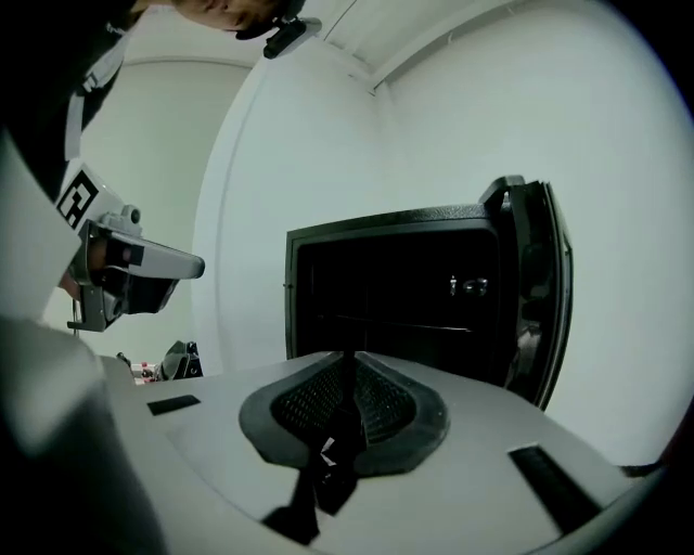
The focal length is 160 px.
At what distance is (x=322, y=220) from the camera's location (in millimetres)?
816

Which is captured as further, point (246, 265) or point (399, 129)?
point (399, 129)

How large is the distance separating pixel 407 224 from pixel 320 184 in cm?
76.3

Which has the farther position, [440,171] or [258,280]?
[440,171]

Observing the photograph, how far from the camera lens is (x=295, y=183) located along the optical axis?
72.7 centimetres

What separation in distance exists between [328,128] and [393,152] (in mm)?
481

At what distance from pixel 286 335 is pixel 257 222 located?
53.9 centimetres

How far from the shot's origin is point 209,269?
533 mm

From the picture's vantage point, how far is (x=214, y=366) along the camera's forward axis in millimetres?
524

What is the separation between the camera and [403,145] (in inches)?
36.68

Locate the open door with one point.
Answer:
(531, 293)

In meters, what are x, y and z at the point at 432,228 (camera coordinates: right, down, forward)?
(0.106, -0.058, 0.187)

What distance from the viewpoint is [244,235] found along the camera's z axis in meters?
0.611

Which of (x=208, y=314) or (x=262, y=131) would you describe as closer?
(x=208, y=314)

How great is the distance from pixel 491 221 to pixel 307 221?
0.746 m

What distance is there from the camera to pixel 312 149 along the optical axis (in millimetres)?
767

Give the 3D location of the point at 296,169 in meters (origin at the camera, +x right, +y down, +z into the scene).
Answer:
(-0.255, -0.531, 0.726)

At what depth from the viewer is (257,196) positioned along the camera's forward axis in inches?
24.85
